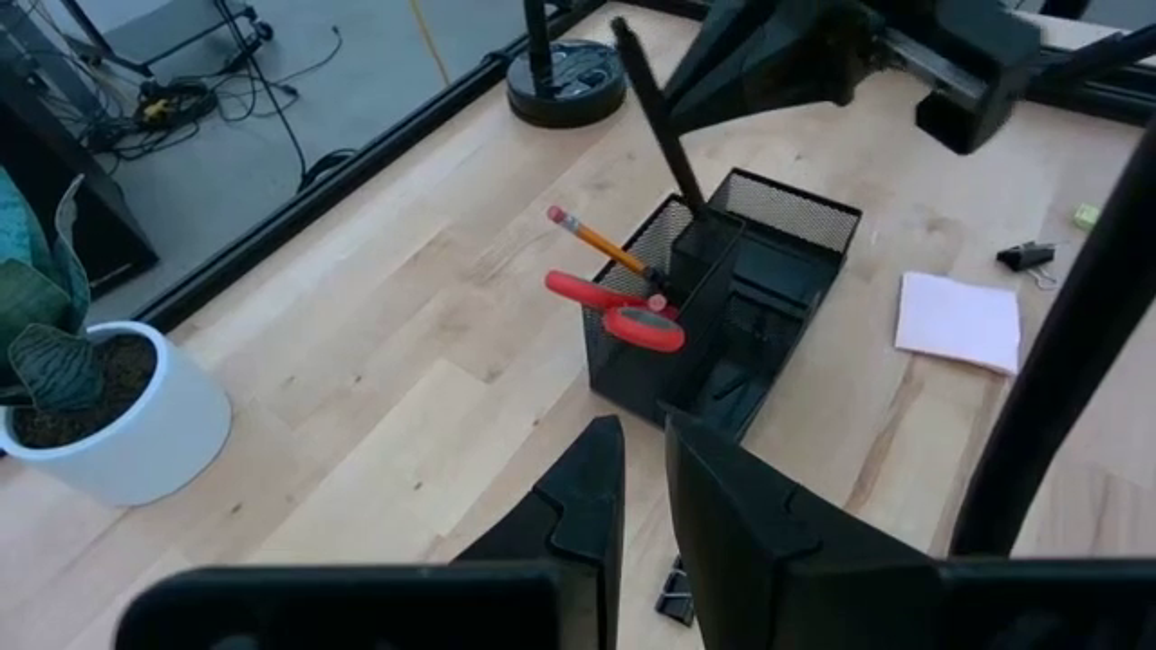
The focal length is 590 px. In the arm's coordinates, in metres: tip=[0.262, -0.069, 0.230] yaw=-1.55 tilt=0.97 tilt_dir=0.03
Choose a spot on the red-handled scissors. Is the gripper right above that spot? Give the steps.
Red-handled scissors: at (636, 316)
Where the gripper would land: (614, 635)
Offset right in the image ≈ 0.011 m
Offset up in the image ≈ 0.111 m
Image right, in the arm's axes = (cos(yaw), sin(yaw)) = (cos(-1.55), sin(-1.55)) = (0.021, -1.000)
Image up, in the arm's axes = (-sin(yaw), cos(yaw)) = (1.000, 0.021)
Move = offset right × image right + offset up × image up = 0.011 × (0.021, -1.000) + 0.111 × (1.000, 0.021) = (0.111, -0.009) m
Target = tip + move = (0.262, -0.069) + (0.111, -0.009) = (0.373, -0.078) m
Distance to move = √(0.111² + (-0.009)²) = 0.111 m
Lined up (within 0.02 m)? 0.111 ≥ 0.02, so no
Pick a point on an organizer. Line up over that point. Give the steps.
Organizer: at (696, 381)
Where the gripper would land: (614, 635)
Offset right in the image ≈ 0.060 m
Offset up in the image ≈ 0.156 m
Image right, in the arm's axes = (cos(yaw), sin(yaw)) = (cos(-1.55), sin(-1.55)) = (0.021, -1.000)
Image up, in the arm's axes = (-sin(yaw), cos(yaw)) = (1.000, 0.021)
Move = offset right × image right + offset up × image up = 0.060 × (0.021, -1.000) + 0.156 × (1.000, 0.021) = (0.157, -0.057) m
Target = tip + move = (0.262, -0.069) + (0.157, -0.057) = (0.419, -0.126) m
Distance to move = √(0.157² + (-0.057)²) = 0.167 m
Lined up before moving (within 0.02 m)? 0.167 ≥ 0.02, so no
